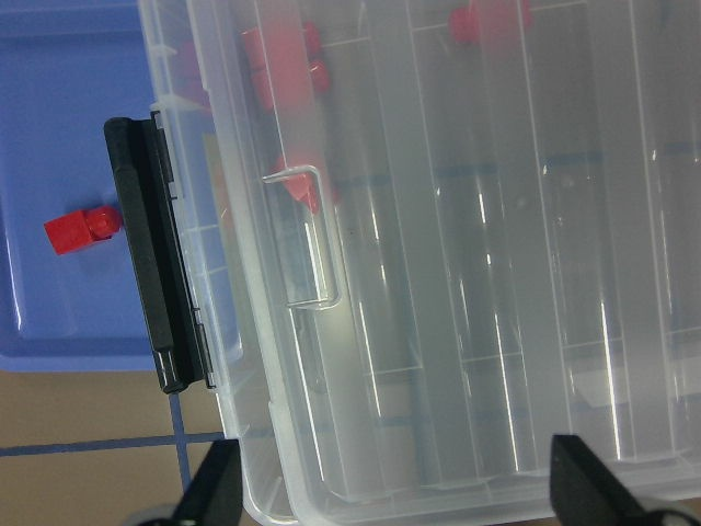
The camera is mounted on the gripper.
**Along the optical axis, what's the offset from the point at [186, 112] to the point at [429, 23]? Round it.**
That's about 13 centimeters.

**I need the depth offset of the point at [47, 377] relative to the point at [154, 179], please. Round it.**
The point at [47, 377] is farther by 19 centimeters.

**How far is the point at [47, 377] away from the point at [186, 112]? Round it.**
I get 34 centimeters.

